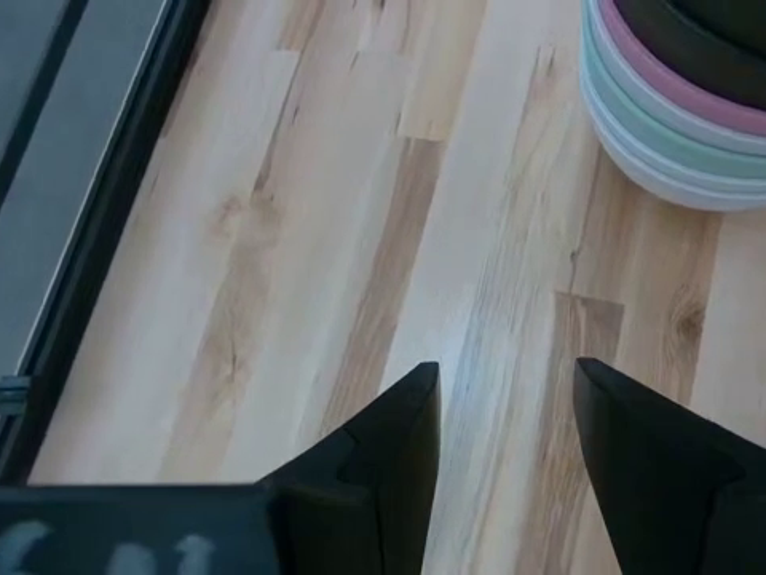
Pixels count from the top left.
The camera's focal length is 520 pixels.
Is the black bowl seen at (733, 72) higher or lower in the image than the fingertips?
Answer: The black bowl seen at (733, 72) is higher in the image.
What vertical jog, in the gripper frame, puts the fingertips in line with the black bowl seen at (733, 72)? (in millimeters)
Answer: Go 66 millimeters up.
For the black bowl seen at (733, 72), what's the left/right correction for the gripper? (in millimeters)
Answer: Just about 79 millimeters to the right.
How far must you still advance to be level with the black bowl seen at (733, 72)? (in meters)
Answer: About 0.083 meters along the axis.
